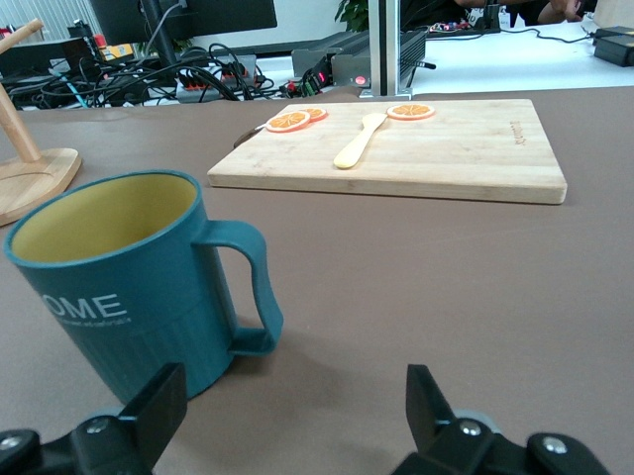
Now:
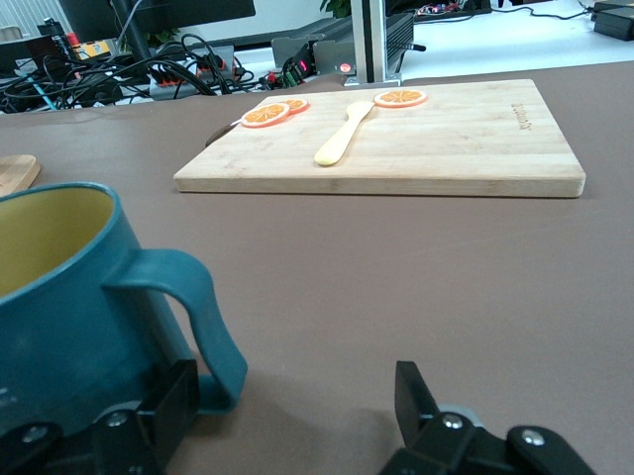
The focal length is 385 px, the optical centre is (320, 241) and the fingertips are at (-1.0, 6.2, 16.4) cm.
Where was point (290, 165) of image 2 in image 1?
[312, 167]
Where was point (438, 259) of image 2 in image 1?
[439, 251]
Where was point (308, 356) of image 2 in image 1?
[329, 319]
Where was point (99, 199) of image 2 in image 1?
[178, 183]
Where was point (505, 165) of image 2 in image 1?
[499, 174]
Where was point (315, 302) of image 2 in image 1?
[334, 279]
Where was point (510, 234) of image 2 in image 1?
[500, 232]
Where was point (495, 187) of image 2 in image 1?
[490, 192]
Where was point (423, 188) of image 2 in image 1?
[428, 191]
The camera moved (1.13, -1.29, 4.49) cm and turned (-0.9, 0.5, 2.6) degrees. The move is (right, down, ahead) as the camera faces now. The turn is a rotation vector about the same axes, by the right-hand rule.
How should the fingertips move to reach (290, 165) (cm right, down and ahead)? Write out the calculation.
Match in image 1: (312, 167)
Lens distortion: small
Corrected for the turn = (312, 167) rotated by (0.9, -0.5, -2.6) degrees = (305, 161)
Disparity in x = 305 - 290 = 15 px
Pixels from centre = 305 - 320 = -15 px
Depth = (focal length · move right - pixels from centre · move ahead) / disparity = (385 · 1.13 - (-15) · 4.49) / 15 = (435.05 - (-67.35)) / 15 = 502.4 / 15 = 33.5 cm
Right of the camera = (x - centre x) · depth / focal length = (290 - 320) · 33.5 / 385 = -2.6 cm
Down from the camera = (y - centre y) · depth / focal length = (165 - 241) · 33.5 / 385 = -6.6 cm
Offset = (right, down, depth) - fingertips = (-2.6, -6.6, 33.5) - (-1.0, 6.2, 16.4) = (-1.6, -12.8, 17.1) cm
Would closing now pinch that exact spot? no
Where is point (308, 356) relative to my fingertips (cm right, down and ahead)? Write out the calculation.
Match in image 1: (329, 319)
Lens distortion: small
Corrected for the turn = (329, 319) rotated by (0.9, -0.5, -2.6) degrees = (329, 312)
Disparity in y = 312 - 356 = -44 px
Pixels from centre = 312 - 241 = 71 px
Depth = (focal length · move down - pixels from centre · move ahead) / disparity = (385 · (-1.29) - 71 · 4.49) / (-44) = (-496.65 - 318.79) / (-44) = -815.44 / (-44) = 18.5 cm
Right of the camera = (x - centre x) · depth / focal length = (308 - 320) · 18.5 / 385 = -0.6 cm
Down from the camera = (y - centre y) · depth / focal length = (356 - 241) · 18.5 / 385 = 5.5 cm
Offset = (right, down, depth) - fingertips = (-0.6, 5.5, 18.5) - (-1.0, 6.2, 16.4) = (0.4, -0.7, 2.1) cm
Would closing now pinch that exact spot? no
